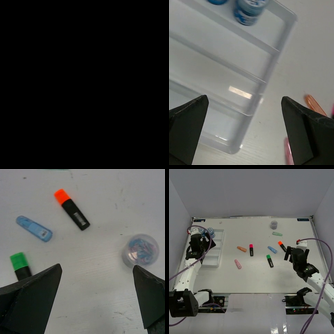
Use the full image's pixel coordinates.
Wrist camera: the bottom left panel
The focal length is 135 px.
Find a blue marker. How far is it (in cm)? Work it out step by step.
Location: (33, 228)
Edges: (16, 218), (51, 238)
Size in pixels = sqrt((51 - 16)**2 + (238 - 218)**2) = 40 px
Real size ~ 8.8 cm
Distance = focal length * real size / size in pixels = 135 * 8.8 / 40 = 29.7 cm
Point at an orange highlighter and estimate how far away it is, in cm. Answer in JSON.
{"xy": [71, 209], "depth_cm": 28.8}
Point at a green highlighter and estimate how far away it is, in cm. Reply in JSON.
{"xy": [20, 265], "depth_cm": 26.2}
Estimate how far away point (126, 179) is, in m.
0.322
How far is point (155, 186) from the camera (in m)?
0.320
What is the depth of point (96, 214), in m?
0.303
